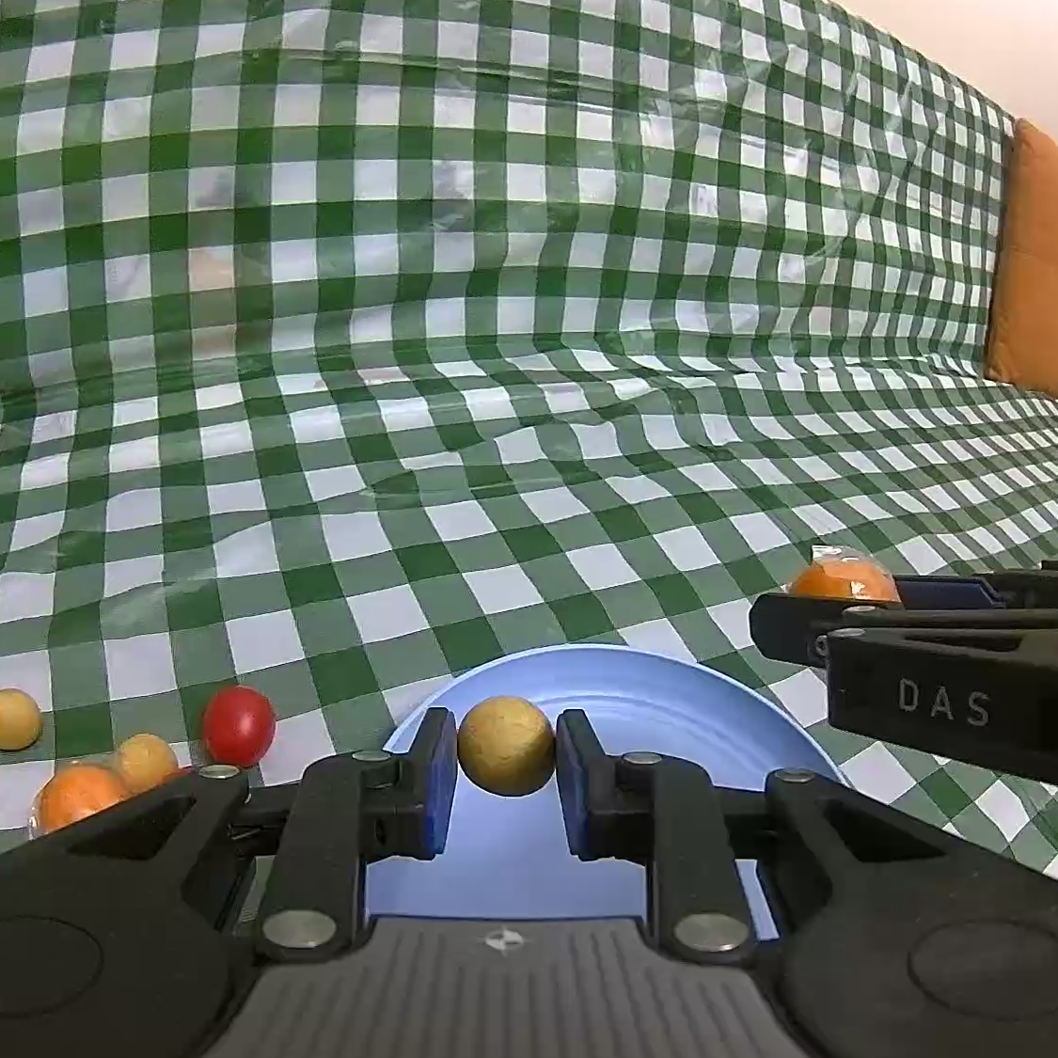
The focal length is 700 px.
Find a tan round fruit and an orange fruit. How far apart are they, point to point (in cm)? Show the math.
Tan round fruit: at (505, 741), depth ~ 13.5 cm
Orange fruit: at (76, 792), depth ~ 20.4 cm
Gap in the image plane ~ 16.1 cm
Depth gap = 20.4 - 13.5 = 6.9 cm
Distance = sqrt(gap in the image plane**2 + depth gap**2) = sqrt(16.1**2 + 6.9**2) = 17.5 cm
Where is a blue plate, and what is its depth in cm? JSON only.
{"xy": [505, 864], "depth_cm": 24.4}
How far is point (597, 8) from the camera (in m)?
0.46
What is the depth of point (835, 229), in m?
0.65
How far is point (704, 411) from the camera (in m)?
0.55
